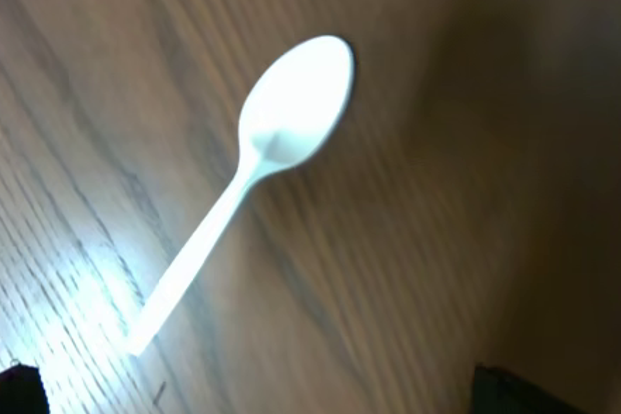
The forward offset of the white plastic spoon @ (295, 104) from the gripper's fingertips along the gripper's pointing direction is 130 millimeters.
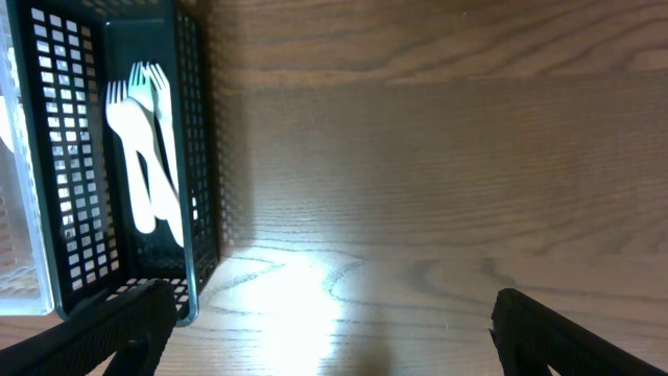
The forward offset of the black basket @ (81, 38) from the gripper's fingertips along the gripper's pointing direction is 266 millimeters.
